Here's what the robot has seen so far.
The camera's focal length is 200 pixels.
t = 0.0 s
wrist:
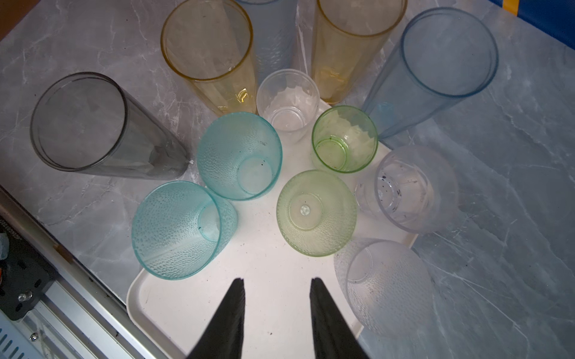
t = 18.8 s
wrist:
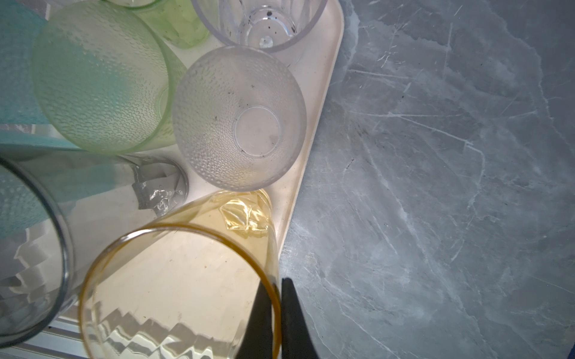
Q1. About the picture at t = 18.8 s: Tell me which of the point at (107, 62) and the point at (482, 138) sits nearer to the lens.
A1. The point at (107, 62)

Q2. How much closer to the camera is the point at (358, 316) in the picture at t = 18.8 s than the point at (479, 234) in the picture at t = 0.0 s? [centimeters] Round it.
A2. 4 cm

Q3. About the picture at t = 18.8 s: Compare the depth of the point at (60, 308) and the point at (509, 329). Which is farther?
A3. The point at (509, 329)

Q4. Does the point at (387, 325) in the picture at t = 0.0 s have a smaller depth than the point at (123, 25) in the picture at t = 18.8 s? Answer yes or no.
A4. No

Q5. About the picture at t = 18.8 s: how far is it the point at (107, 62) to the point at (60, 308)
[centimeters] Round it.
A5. 11 cm

